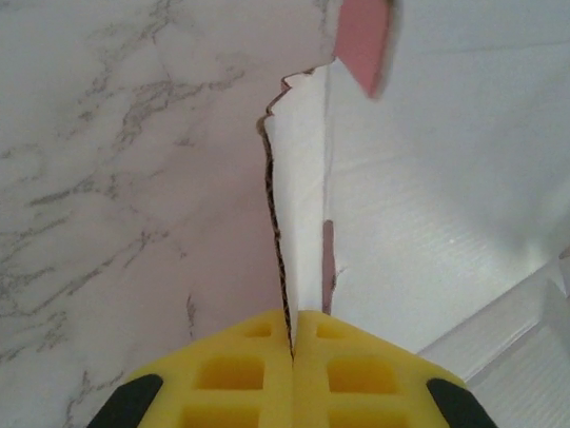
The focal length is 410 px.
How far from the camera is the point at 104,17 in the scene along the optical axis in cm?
16.1

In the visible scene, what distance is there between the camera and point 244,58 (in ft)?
0.617

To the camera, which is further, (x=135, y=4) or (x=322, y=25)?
(x=322, y=25)

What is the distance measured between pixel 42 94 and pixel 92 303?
0.075 metres

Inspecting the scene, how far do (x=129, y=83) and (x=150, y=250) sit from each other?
6.6 centimetres

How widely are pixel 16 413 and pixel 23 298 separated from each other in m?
0.032

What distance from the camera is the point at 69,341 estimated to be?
0.425 ft

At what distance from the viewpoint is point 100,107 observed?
0.498 ft

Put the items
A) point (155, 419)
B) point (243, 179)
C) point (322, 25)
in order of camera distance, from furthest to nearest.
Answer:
point (322, 25)
point (243, 179)
point (155, 419)

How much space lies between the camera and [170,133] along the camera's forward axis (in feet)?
0.532

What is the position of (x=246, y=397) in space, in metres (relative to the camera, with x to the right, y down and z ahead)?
(-0.006, 0.026, 0.060)

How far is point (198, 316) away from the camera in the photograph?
5.91 inches

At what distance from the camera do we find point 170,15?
175 millimetres

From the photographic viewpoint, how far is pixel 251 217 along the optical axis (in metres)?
0.170

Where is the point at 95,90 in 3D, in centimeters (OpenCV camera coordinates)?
(-7.0, -4.6, 15.2)

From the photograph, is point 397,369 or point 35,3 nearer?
point 397,369

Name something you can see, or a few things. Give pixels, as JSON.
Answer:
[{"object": "paper box", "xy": [460, 188]}]

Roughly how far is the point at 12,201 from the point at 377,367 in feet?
0.404
